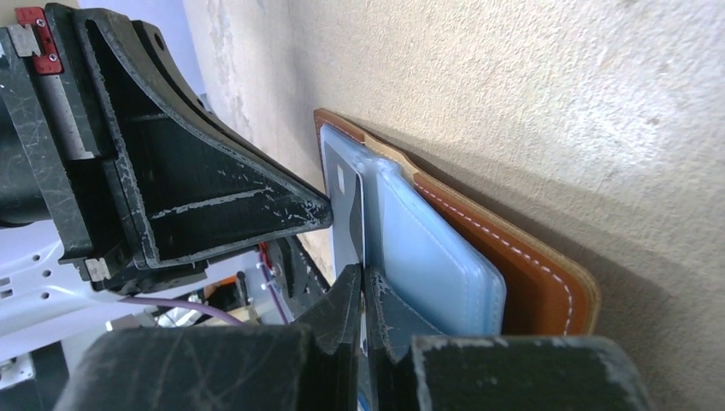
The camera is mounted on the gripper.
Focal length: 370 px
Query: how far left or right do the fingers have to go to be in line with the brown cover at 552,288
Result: 40 millimeters right
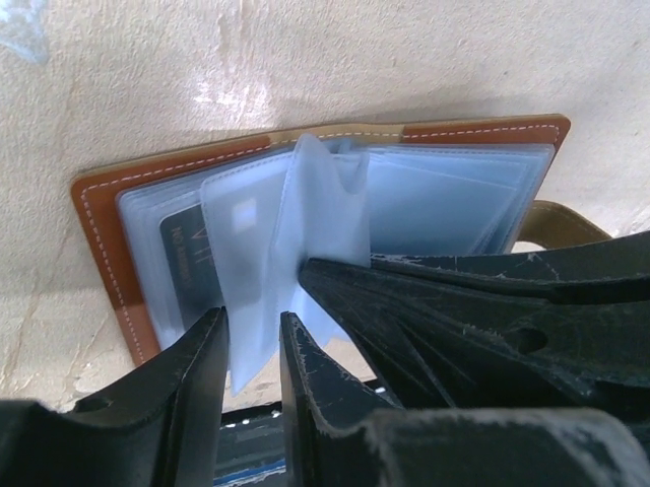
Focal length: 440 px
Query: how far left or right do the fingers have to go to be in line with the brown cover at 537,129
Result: 107 millimeters right
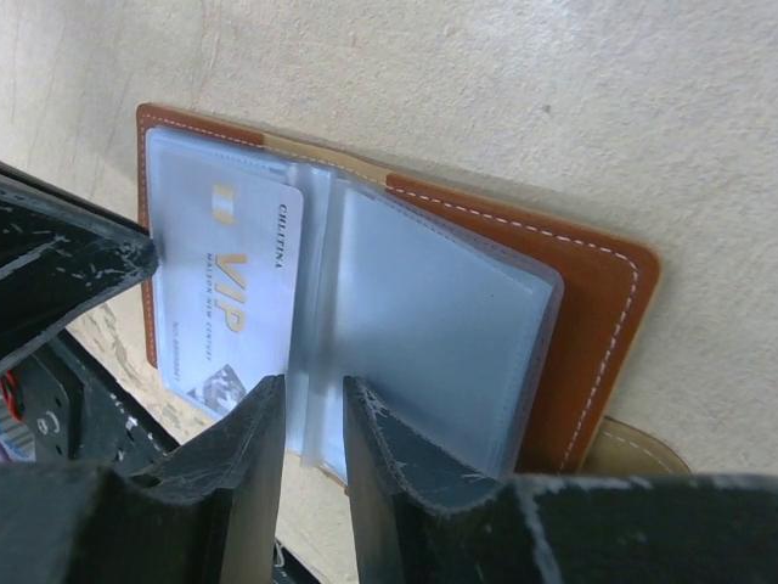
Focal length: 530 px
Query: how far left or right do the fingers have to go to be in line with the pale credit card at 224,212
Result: 25 millimeters left
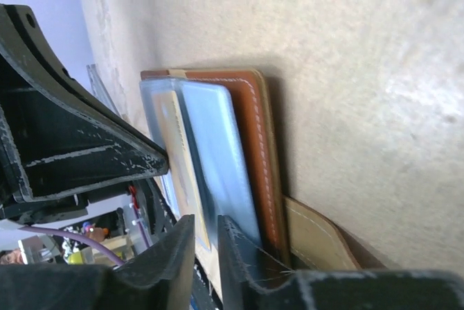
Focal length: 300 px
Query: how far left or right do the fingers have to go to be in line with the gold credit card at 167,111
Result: 20 millimeters left
